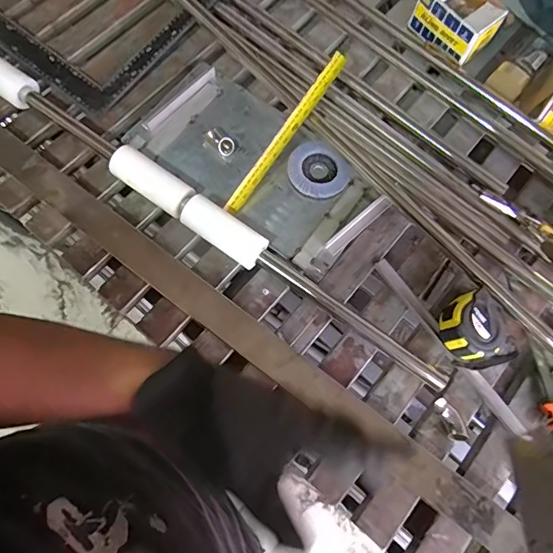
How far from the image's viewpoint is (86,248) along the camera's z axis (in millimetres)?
636

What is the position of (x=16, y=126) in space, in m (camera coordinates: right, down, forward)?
(-0.407, -0.234, 0.691)

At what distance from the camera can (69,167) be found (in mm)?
688

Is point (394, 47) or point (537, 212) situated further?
point (394, 47)

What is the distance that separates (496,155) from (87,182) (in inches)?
25.71

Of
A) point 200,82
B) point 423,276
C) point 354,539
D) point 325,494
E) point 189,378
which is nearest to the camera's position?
point 189,378

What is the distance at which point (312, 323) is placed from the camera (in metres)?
0.624

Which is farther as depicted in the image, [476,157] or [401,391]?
[476,157]

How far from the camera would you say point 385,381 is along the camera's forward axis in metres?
0.610

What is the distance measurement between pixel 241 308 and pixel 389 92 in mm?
455

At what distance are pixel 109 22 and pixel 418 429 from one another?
821 mm

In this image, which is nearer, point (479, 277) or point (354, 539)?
point (479, 277)

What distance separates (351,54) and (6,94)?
56.5 cm

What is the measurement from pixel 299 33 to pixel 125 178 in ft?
1.351

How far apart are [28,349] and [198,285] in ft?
0.950

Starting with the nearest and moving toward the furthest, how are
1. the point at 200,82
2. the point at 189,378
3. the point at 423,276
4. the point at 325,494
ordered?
the point at 189,378, the point at 325,494, the point at 423,276, the point at 200,82

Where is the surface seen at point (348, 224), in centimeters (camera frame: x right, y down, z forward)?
(10.8, -7.8, 66.3)

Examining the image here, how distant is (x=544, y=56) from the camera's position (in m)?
0.708

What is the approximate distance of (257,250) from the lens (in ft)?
2.037

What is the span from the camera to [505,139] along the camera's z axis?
2.411 ft

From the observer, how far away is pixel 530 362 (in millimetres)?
618

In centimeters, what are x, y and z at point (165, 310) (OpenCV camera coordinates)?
(-15.5, 4.8, 61.8)

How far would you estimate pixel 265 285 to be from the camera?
2.080ft
